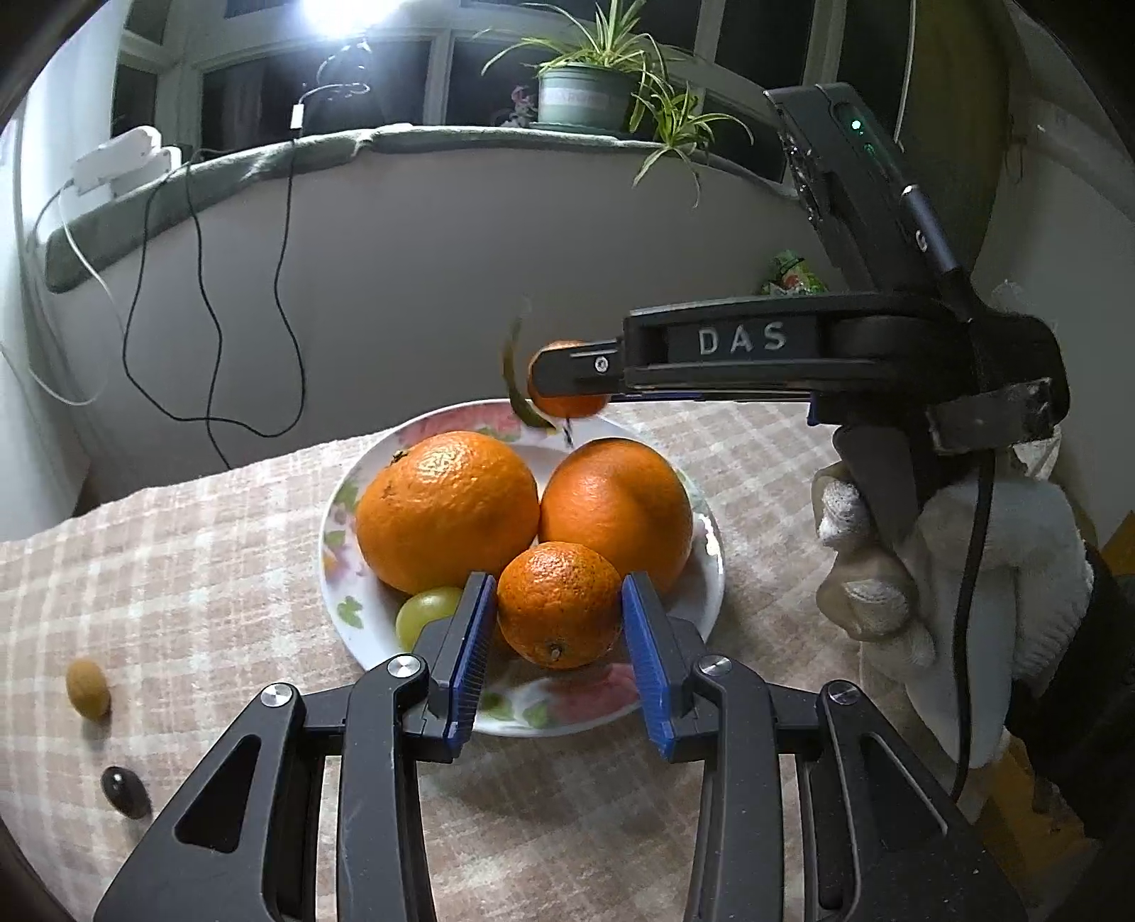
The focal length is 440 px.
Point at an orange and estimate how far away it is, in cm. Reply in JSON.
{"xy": [455, 507], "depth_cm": 14.0}
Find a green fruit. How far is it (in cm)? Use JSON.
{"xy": [427, 606], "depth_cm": 13.2}
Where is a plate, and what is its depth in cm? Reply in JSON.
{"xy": [526, 699], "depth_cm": 13.7}
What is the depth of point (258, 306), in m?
0.375
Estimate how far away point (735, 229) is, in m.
0.625
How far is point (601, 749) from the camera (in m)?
0.146
